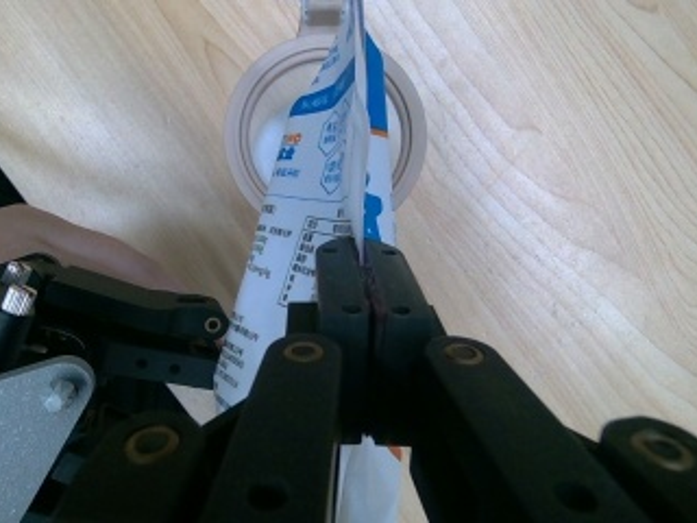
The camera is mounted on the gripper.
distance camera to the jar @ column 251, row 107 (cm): 18.4
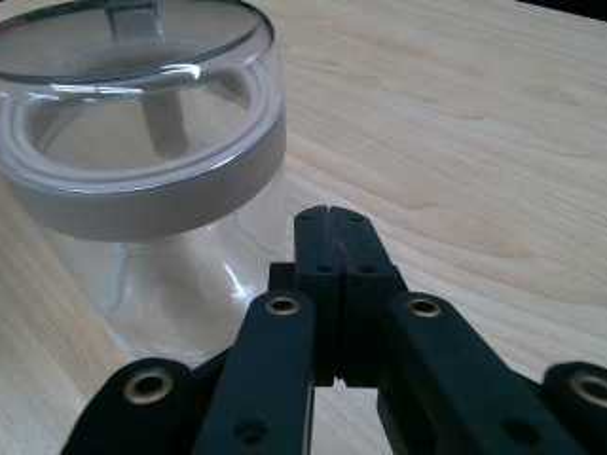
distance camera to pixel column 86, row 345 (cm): 16.0
